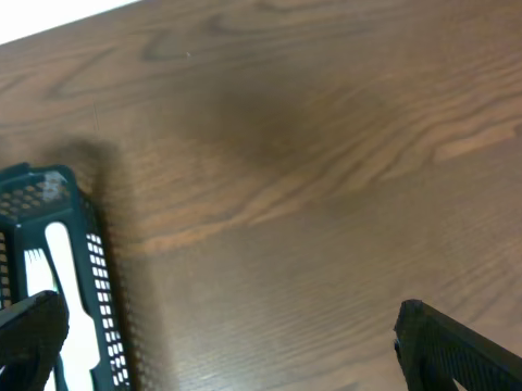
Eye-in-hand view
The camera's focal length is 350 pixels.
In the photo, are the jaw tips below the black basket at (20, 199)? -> Yes
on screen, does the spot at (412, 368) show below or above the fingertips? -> Below
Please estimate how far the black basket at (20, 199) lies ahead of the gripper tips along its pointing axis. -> Approx. 9.8 inches
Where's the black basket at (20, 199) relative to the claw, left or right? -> Left
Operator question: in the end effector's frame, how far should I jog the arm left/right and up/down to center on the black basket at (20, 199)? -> Left: 8.4 inches and down: 3.2 inches
